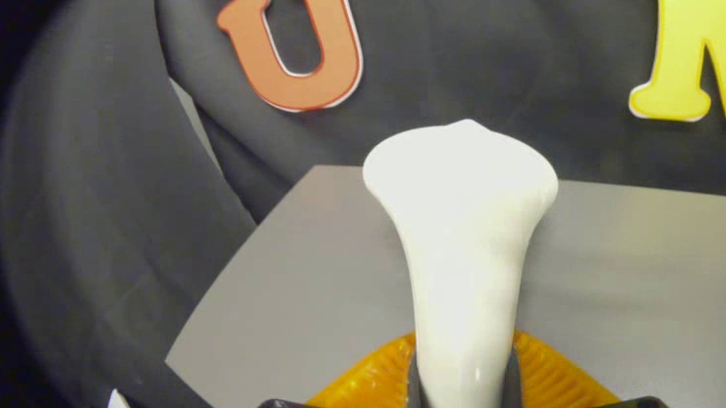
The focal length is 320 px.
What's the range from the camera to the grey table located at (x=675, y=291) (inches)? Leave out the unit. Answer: 4
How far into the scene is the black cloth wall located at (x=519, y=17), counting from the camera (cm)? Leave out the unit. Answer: 25
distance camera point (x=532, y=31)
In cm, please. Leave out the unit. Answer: 26
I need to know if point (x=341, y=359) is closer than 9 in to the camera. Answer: Yes.
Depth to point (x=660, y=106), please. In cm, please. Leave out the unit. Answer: 23
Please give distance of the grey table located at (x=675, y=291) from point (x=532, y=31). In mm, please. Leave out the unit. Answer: 321
